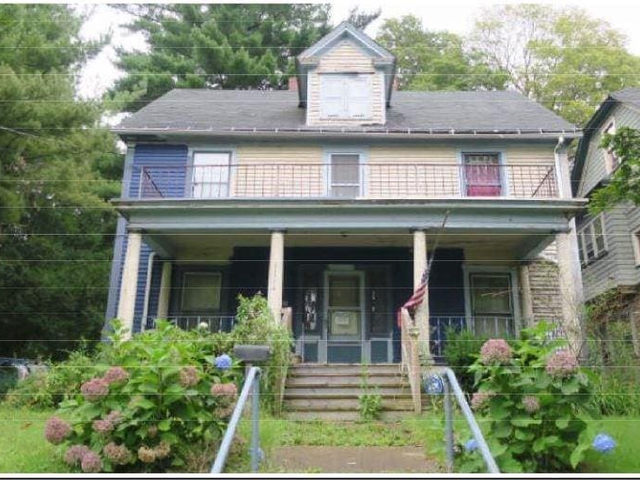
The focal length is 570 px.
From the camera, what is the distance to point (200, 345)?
4.38m

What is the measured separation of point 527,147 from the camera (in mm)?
8966

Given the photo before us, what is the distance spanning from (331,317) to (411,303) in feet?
9.16

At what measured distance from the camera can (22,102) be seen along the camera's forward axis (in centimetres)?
518

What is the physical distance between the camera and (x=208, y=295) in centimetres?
911

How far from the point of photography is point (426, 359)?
6140 mm

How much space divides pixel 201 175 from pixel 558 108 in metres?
5.46

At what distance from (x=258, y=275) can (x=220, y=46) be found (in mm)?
3720

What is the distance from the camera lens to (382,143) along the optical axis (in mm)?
9054

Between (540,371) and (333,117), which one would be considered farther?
(333,117)

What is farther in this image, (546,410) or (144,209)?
(144,209)

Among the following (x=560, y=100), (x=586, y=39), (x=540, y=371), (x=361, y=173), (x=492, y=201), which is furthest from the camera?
(x=361, y=173)

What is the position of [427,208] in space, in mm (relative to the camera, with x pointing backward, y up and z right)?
(-7554, 426, 1428)

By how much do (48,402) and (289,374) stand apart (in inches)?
99.5

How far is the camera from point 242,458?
3.29m

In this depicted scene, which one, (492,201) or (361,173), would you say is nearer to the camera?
(492,201)

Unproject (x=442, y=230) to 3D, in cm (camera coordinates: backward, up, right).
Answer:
(-782, 13, 168)

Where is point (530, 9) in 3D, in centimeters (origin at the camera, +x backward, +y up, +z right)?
(-342, 139, 127)

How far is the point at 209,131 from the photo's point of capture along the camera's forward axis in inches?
343

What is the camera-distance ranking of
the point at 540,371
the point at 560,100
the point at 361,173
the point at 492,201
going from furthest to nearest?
the point at 361,173, the point at 492,201, the point at 560,100, the point at 540,371

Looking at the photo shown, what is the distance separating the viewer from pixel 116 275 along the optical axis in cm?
869

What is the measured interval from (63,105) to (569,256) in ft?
20.6

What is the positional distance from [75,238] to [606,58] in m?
9.97
